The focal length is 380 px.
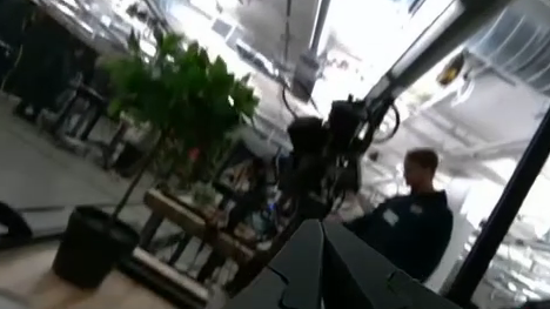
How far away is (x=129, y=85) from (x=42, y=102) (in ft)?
14.686

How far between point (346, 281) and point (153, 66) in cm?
53.0

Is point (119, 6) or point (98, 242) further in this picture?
point (119, 6)

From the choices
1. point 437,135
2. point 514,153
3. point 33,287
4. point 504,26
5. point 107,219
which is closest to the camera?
point 33,287

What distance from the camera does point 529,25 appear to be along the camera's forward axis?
228.5 cm

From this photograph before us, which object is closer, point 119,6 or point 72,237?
point 72,237

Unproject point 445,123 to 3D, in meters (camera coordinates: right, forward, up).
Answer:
(1.897, 4.146, 0.337)

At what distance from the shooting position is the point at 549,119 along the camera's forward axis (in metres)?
0.779

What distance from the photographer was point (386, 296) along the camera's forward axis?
2.43 inches

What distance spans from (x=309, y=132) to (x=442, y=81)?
10.865ft

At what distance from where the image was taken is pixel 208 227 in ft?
6.127

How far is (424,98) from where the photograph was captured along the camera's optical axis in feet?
12.603

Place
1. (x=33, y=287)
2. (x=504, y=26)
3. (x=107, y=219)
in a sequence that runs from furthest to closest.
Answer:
(x=504, y=26) > (x=107, y=219) > (x=33, y=287)

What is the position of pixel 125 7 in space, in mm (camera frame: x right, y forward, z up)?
(-1781, 4696, 1746)

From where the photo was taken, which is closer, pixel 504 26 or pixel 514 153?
pixel 504 26

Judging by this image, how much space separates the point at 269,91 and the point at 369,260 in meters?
4.705

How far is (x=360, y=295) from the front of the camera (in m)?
0.066

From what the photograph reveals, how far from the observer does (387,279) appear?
0.068 m

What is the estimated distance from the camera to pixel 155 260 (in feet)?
2.971

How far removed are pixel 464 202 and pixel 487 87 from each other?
134.0 cm

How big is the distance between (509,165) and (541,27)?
6.539ft

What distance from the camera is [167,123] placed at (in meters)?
0.582

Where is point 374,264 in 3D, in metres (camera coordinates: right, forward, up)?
(0.020, 0.074, -0.022)
